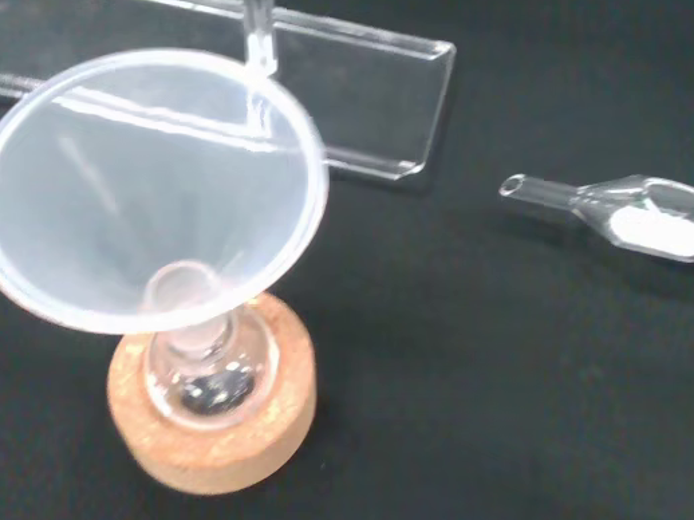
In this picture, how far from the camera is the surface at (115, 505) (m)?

0.325 m

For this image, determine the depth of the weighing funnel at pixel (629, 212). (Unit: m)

0.395 m

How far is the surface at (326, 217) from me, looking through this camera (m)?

0.404 m

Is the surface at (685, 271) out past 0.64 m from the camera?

no

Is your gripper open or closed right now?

I can't tell from this view.

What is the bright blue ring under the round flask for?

The ring under the flask isn't blue; it's a tan, cork-like ring that seems to hold the flask upright.

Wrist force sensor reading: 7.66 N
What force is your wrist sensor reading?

7.66 N

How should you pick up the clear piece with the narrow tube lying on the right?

Grip it gently around its wider body and avoid squeezing or knocking the narrow tube, since it looks like fragile glass.

